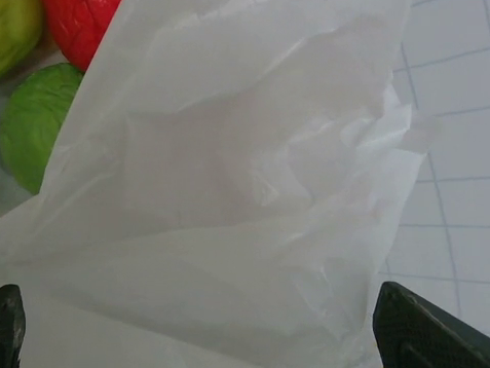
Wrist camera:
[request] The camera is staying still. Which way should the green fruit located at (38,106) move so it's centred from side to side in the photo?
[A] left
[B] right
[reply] [B] right
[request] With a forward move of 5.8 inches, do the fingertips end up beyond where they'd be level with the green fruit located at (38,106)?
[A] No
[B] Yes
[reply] [B] Yes
